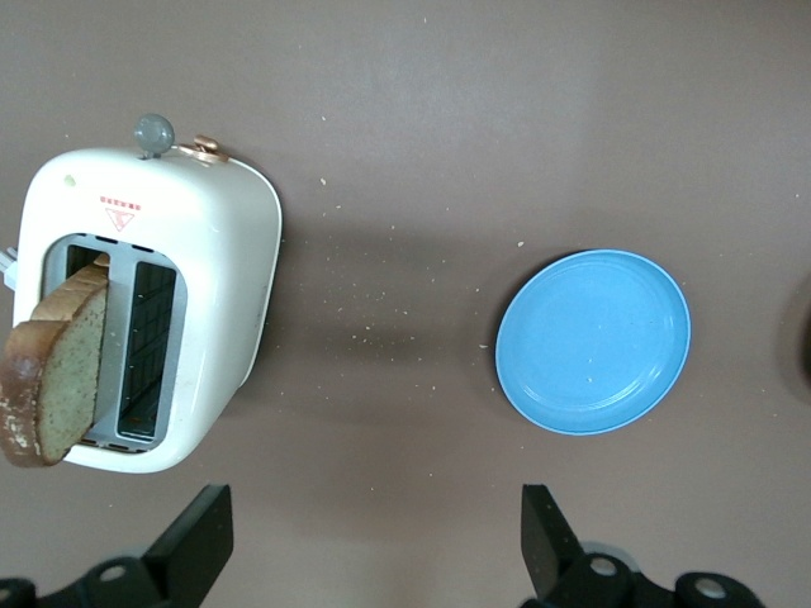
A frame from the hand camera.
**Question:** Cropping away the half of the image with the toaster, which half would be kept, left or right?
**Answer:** Right.

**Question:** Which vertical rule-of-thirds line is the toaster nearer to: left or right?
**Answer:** Left.

